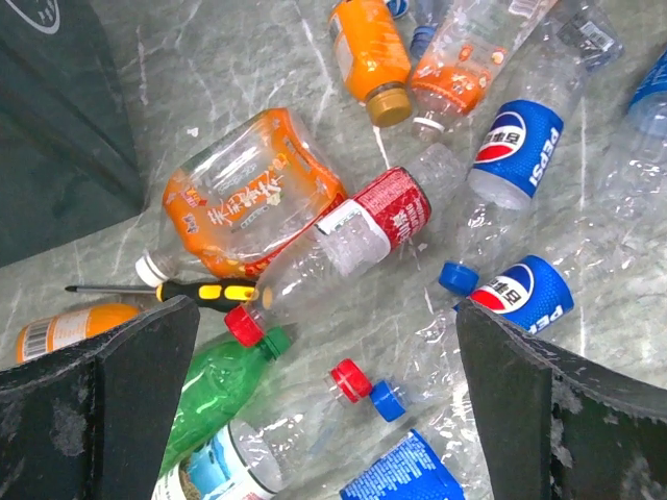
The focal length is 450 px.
### Suppose a camera move to centre the Pepsi bottle at <573, 44> is too large. Which side of centre will the Pepsi bottle at <573, 44> end up on, left or right?
Left

### Exchanging the Pepsi bottle at <573, 44> with the yellow-handled screwdriver at <217, 294>, does the yellow-handled screwdriver at <217, 294> travel toward the image's left or right side?
Right

